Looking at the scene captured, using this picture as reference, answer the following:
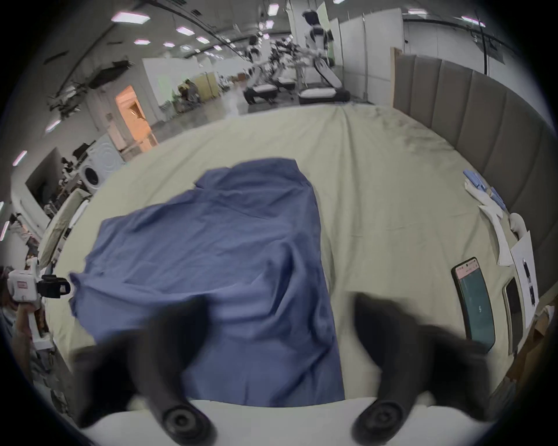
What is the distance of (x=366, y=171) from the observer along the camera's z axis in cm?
29.6

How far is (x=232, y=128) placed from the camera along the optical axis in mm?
604

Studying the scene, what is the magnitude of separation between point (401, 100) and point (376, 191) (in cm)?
85.4

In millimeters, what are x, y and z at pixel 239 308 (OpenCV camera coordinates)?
(-33, 72, 125)

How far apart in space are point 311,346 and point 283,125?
24.37 inches

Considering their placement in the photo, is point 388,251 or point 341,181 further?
point 341,181

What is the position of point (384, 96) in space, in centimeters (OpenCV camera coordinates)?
(175.6, -210.7, 182.0)

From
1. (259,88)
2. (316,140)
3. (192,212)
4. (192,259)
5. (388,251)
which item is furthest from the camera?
(259,88)

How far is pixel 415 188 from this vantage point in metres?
0.247

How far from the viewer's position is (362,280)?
17.2cm

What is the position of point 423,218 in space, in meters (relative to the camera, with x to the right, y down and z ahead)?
(0.238, -0.008, 0.205)

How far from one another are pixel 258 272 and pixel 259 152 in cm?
32.4

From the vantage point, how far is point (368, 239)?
20.3 cm

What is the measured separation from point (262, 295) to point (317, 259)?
0.084m

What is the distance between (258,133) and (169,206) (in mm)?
384

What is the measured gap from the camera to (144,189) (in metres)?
0.421

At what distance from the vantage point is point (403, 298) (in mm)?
146

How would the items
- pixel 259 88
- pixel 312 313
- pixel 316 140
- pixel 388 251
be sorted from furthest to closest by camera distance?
1. pixel 259 88
2. pixel 316 140
3. pixel 388 251
4. pixel 312 313

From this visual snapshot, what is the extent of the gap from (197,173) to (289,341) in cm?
42.4

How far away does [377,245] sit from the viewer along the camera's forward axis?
0.642 feet

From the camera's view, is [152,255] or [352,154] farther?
[352,154]

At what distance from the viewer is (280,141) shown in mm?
431
